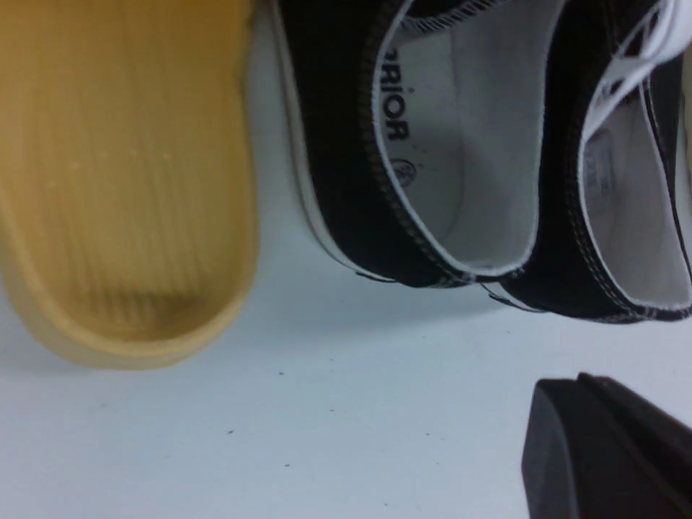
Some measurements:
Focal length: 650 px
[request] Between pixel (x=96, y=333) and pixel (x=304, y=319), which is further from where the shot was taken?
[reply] pixel (x=304, y=319)
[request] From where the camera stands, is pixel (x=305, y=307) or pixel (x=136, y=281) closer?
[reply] pixel (x=136, y=281)
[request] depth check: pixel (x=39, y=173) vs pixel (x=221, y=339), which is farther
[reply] pixel (x=221, y=339)
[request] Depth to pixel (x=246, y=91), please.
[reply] 23.7 centimeters
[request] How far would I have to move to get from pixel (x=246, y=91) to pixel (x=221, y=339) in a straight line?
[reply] 9.2 centimeters
